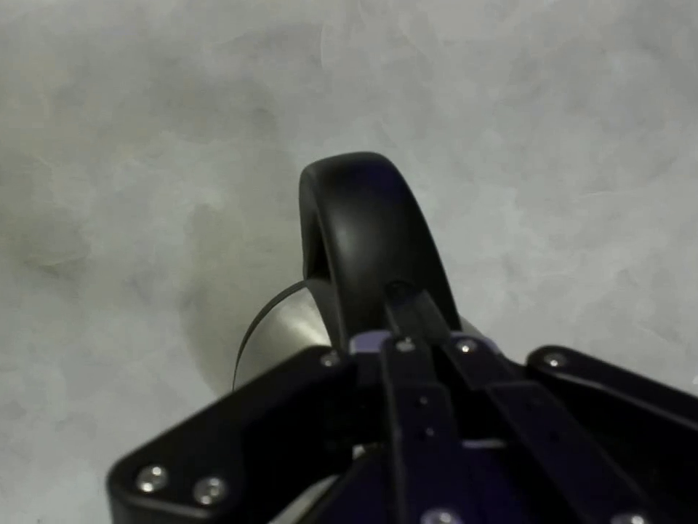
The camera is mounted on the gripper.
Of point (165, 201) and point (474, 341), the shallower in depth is point (474, 341).
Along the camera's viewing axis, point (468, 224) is 0.419 m out.
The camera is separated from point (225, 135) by 0.386 m.
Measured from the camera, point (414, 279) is 0.184 m away.
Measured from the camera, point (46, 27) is 0.363 m away.
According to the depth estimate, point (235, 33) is 0.385 m from the camera.
